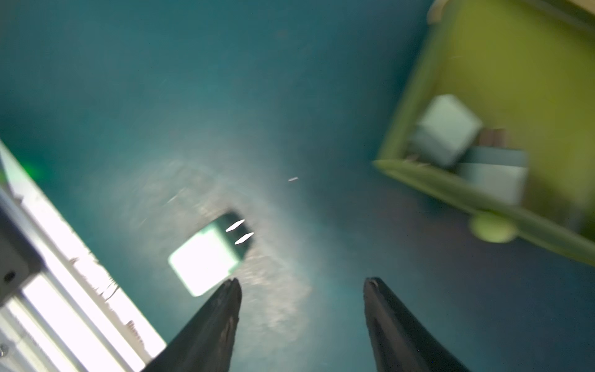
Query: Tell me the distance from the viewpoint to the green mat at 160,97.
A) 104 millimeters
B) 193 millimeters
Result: B
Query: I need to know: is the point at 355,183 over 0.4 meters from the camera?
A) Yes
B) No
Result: B
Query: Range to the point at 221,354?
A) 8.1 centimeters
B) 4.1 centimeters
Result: A
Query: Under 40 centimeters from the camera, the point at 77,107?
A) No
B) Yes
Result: B
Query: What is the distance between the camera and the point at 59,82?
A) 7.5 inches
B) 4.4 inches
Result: A
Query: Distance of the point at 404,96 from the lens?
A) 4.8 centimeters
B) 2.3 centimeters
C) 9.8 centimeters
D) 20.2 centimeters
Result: D
